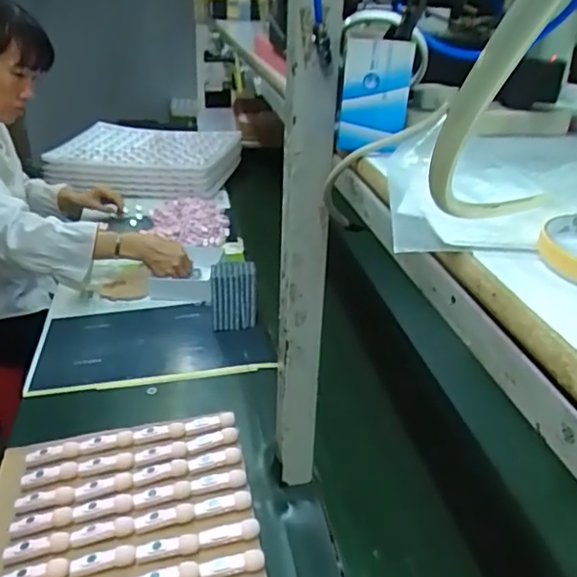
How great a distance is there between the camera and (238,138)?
1865 mm

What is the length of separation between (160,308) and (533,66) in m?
0.824

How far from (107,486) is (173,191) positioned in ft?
3.617

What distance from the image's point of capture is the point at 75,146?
187.1cm

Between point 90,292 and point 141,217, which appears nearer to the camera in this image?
point 90,292

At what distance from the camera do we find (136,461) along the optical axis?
0.726 metres

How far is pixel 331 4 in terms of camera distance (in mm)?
466

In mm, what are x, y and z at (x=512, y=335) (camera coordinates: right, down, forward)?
(105, 22, 274)

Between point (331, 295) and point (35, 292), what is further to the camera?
point (35, 292)

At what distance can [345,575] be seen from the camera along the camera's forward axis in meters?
0.663

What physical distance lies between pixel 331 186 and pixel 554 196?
20.4 centimetres

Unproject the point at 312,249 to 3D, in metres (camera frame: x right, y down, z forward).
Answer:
(0.024, -0.039, 0.584)

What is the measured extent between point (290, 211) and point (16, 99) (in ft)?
3.318

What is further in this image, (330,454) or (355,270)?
(355,270)

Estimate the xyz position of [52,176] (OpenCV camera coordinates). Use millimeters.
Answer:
(-709, -337, 1758)

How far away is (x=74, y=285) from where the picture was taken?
3.947 feet

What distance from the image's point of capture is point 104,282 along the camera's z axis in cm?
124.8

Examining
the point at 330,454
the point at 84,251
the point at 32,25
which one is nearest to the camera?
the point at 330,454

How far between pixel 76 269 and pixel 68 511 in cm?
57.3

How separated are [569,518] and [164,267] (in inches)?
31.39

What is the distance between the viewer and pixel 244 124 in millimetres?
1999

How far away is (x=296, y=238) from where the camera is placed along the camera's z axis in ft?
1.916

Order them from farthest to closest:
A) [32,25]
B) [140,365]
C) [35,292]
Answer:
[35,292], [32,25], [140,365]
